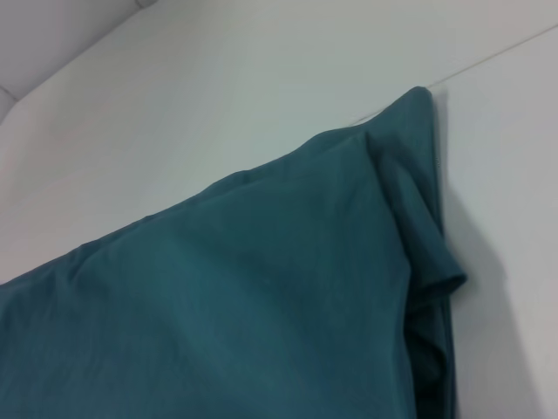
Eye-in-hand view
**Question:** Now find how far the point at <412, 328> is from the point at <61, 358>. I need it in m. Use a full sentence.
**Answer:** The vector from the point at <61, 358> to the point at <412, 328> has a length of 0.298 meters.

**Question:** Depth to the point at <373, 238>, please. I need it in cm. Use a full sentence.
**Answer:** Along the camera's viewing axis, the point at <373, 238> is 29.8 centimeters out.

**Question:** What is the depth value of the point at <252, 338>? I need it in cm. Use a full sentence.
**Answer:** The distance between the lens and the point at <252, 338> is 30.5 centimeters.

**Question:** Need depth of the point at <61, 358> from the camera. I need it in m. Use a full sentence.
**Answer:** The z-distance from the camera to the point at <61, 358> is 0.427 meters.

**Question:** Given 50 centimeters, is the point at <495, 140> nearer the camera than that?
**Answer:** Yes.

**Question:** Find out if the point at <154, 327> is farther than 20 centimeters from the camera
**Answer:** Yes.

